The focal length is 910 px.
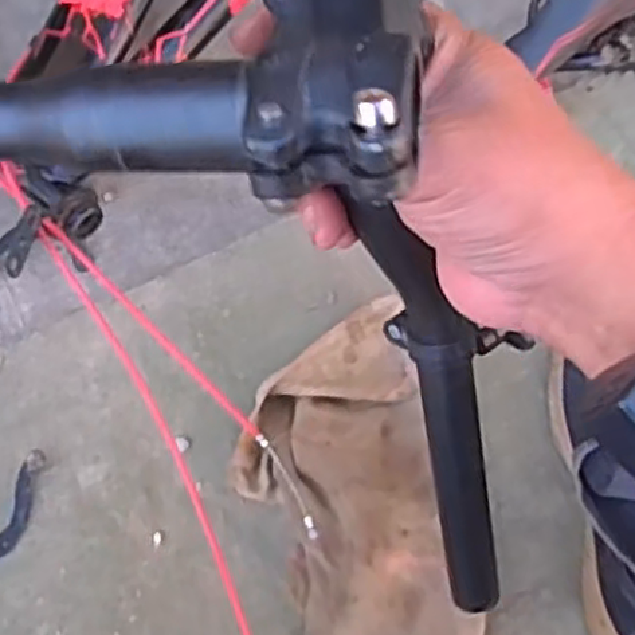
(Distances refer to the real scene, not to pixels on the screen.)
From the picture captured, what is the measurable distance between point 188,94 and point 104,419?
1.888ft

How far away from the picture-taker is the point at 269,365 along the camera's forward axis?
2.581ft

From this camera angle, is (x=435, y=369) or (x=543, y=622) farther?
(x=543, y=622)

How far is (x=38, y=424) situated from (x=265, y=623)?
243mm

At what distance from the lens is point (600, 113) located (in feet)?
2.802

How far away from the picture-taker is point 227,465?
762mm

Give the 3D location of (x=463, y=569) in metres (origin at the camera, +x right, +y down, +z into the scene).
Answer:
(0.064, 0.110, 0.417)

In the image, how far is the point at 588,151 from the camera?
279 millimetres

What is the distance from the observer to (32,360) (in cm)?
75.8

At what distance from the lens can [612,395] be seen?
0.242 metres

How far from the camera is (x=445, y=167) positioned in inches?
10.33

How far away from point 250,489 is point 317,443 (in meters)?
0.070

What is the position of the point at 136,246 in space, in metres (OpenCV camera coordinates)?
(-0.158, -0.062, 0.784)

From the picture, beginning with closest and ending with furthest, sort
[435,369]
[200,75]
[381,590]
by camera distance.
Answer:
1. [200,75]
2. [435,369]
3. [381,590]

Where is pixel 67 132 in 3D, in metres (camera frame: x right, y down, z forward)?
(-0.062, -0.046, 0.221)

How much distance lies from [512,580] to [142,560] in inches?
11.68

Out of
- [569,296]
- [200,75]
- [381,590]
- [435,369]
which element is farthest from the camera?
[381,590]

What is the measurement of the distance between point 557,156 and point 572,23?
0.479m

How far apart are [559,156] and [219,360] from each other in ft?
1.790

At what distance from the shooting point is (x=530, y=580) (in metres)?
0.765

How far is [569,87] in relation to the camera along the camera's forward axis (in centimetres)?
85.4

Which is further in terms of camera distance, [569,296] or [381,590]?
[381,590]

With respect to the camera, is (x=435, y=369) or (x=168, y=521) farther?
(x=168, y=521)
